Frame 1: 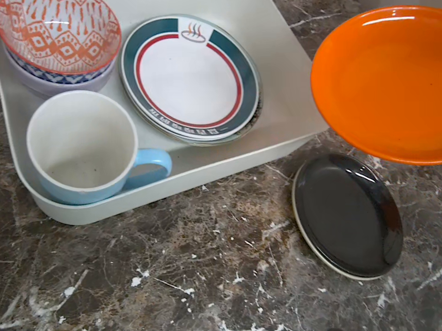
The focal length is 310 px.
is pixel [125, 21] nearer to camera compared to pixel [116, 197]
No
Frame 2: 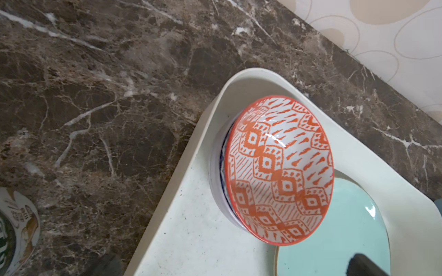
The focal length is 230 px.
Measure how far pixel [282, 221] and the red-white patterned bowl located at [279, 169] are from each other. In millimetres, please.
51 mm
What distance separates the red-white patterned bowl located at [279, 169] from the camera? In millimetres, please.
236 mm
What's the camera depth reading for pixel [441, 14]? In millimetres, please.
312 mm
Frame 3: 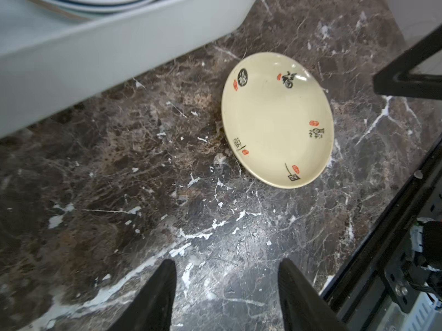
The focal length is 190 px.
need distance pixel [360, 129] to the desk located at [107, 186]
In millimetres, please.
341 mm
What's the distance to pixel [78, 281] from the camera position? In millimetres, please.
149 mm
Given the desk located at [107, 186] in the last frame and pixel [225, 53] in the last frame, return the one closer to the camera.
The desk located at [107, 186] in the last frame
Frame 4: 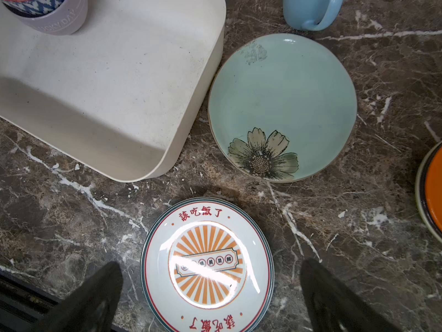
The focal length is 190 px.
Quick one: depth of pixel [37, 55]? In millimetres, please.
310 mm
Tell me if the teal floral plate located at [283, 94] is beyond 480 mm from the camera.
No
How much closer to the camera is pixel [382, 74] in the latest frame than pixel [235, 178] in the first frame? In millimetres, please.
124 mm
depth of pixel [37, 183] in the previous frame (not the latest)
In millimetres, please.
150 mm
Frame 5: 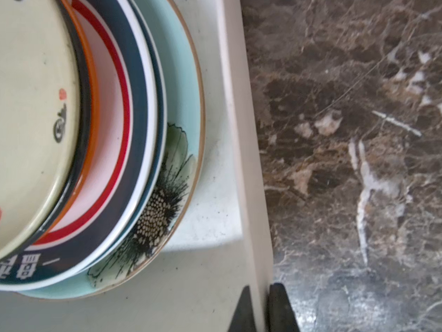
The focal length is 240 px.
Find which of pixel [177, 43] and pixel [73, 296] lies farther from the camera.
Pixel [73, 296]
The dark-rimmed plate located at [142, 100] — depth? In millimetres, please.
122 mm
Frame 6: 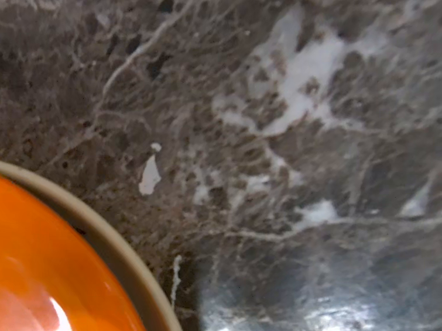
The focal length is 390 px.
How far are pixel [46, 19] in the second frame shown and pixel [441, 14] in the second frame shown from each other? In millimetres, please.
489 mm
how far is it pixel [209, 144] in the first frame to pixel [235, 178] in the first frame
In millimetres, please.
58 mm
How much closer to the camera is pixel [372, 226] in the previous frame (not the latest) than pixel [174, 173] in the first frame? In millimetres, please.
235 mm
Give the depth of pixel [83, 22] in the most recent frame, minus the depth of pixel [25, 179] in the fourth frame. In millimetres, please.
-183 mm
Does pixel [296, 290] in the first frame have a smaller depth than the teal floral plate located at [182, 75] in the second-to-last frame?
No
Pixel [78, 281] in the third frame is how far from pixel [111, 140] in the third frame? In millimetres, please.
109 mm
